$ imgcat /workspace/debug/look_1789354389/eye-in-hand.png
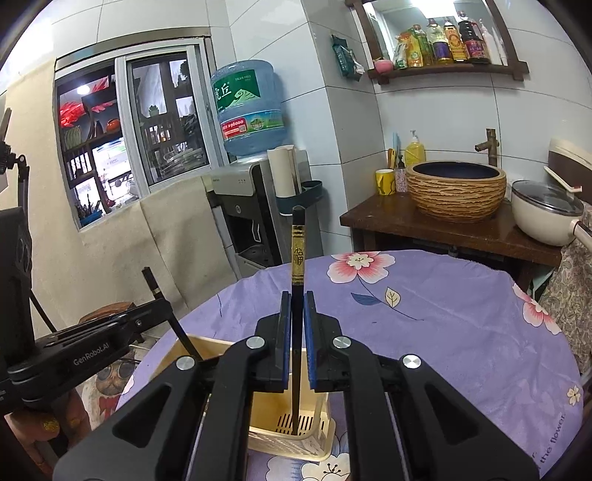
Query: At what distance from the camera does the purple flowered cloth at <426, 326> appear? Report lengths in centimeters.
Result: That's 30.2 cm.
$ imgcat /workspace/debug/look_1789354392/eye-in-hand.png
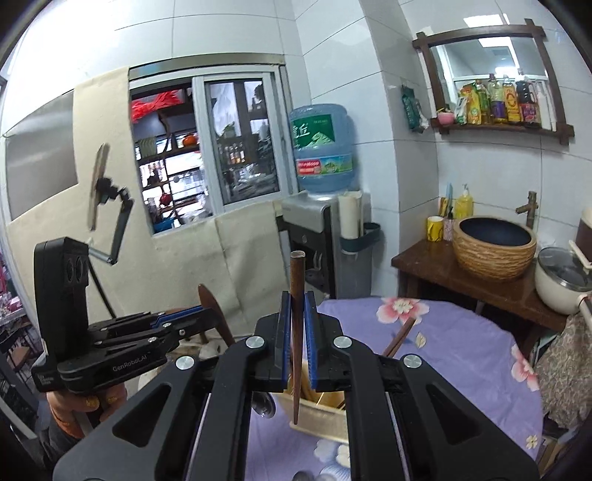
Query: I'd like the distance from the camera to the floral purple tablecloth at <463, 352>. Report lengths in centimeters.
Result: I'd say 37.7 cm.
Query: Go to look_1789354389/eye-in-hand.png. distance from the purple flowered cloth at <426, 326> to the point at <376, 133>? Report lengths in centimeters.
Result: ~92.1 cm
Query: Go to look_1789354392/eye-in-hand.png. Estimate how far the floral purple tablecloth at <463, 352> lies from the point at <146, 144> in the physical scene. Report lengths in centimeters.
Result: Looks like 143.6 cm.
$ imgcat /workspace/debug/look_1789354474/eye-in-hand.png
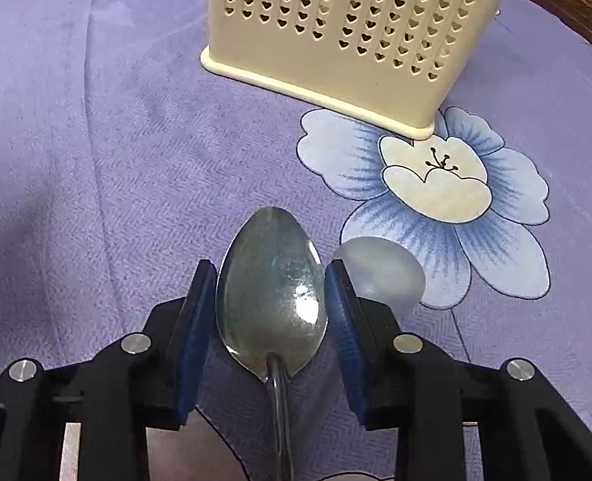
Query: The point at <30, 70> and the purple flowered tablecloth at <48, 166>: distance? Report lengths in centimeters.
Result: Somewhere around 7.9 cm.
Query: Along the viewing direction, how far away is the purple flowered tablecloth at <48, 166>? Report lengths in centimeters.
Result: It's roughly 13.9 cm from the lens.
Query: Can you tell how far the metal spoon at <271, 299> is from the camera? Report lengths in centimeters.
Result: The metal spoon at <271, 299> sits about 11.7 cm away.
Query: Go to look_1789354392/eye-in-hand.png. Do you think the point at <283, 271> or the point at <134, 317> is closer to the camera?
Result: The point at <134, 317>.
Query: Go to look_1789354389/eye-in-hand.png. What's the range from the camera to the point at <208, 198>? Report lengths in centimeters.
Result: Roughly 97.6 cm.
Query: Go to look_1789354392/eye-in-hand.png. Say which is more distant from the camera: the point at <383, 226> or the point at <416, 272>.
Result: The point at <383, 226> sits farther back.
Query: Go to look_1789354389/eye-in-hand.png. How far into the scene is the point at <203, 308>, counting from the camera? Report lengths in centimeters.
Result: 46.2 cm.
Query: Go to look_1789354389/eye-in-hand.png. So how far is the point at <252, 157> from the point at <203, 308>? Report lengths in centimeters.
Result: My estimate is 60.1 cm.
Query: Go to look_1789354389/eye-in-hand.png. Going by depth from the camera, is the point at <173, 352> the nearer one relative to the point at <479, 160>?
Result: Yes
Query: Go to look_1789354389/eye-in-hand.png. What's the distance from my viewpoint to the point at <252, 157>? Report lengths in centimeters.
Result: It's 83.1 cm away.
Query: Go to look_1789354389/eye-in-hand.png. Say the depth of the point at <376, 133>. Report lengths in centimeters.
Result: 94.6 cm.
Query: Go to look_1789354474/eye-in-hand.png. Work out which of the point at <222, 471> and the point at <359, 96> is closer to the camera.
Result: That would be the point at <222, 471>.
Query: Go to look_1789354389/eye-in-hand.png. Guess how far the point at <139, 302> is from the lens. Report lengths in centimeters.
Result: Approximately 80.2 cm.
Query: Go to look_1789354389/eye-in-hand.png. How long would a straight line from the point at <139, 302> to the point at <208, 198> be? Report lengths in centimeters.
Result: Estimated: 58.1 cm.
